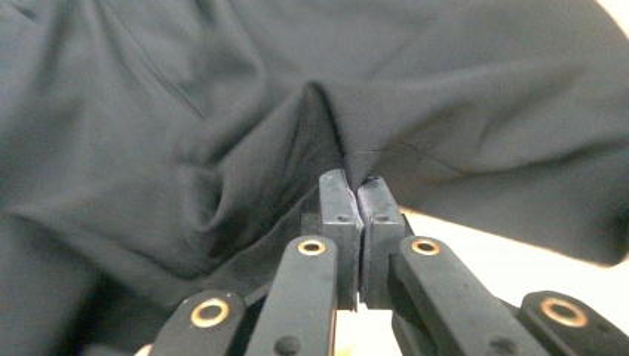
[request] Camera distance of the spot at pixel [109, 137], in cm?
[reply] 15.6 cm
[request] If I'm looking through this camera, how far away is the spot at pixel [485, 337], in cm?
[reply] 4.7 cm
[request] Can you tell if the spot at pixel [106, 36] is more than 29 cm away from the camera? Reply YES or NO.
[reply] NO
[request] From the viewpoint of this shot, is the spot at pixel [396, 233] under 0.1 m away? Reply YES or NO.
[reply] YES
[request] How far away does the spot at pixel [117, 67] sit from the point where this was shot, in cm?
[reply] 17.7 cm
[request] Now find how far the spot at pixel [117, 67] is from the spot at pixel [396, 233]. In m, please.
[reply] 0.178 m
